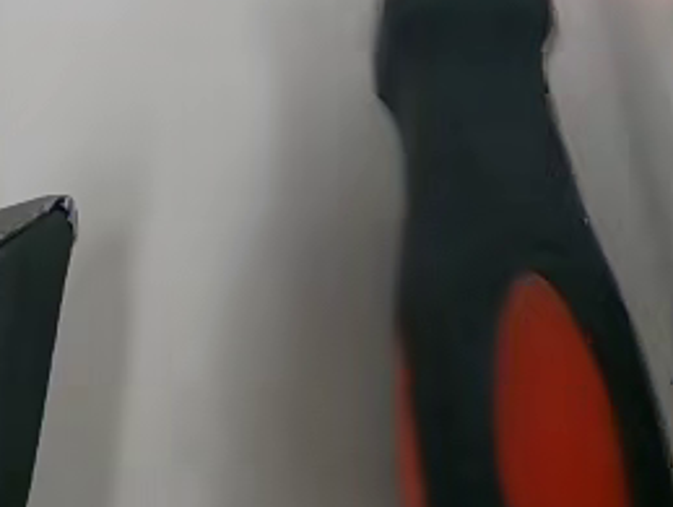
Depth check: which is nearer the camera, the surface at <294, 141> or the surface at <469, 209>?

The surface at <469, 209>

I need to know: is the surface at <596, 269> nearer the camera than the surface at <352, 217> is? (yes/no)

Yes

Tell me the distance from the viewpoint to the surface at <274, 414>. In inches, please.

4.6 inches

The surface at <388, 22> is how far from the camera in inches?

5.0 inches

